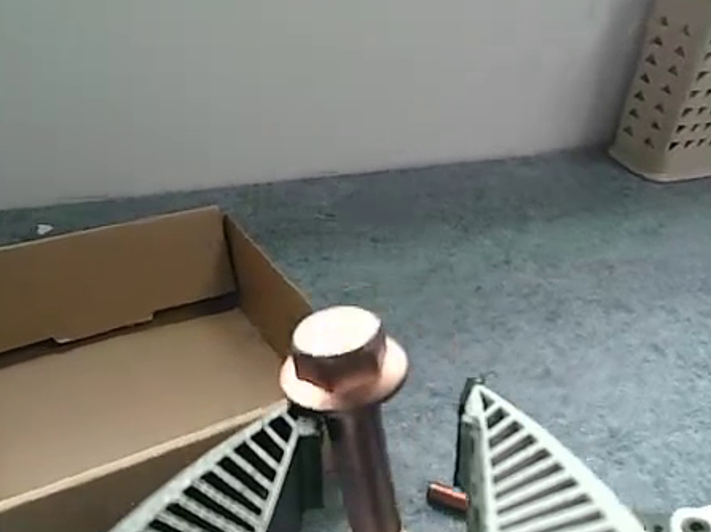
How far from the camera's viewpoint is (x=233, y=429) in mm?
267

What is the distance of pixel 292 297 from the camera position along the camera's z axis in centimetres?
36.0

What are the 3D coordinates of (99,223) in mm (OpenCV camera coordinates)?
(-167, -27, 475)

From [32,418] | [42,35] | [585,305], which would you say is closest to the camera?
[32,418]

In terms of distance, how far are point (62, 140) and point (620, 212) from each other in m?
0.419

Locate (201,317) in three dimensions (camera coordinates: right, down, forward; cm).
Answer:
(-8.6, 2.9, 40.2)

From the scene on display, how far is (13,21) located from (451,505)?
357 mm

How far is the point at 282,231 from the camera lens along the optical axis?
0.493 m

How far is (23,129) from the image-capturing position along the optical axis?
45.2 centimetres

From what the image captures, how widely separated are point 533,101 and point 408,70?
0.133m

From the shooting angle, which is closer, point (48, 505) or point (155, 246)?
point (48, 505)

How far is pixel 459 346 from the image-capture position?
1.350 feet

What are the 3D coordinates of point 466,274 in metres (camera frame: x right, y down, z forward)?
(0.074, 0.006, 0.476)

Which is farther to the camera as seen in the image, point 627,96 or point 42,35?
point 627,96

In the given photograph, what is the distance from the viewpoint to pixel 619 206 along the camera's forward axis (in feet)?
1.938

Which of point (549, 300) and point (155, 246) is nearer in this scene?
point (155, 246)

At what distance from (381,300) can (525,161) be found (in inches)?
10.55

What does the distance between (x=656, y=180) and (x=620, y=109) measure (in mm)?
80

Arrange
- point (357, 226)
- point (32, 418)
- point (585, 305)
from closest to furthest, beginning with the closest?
point (32, 418)
point (585, 305)
point (357, 226)

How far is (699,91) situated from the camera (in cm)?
60.1

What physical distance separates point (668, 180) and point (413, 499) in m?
0.451

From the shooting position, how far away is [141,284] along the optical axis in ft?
1.241

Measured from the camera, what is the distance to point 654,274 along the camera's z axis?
507 mm
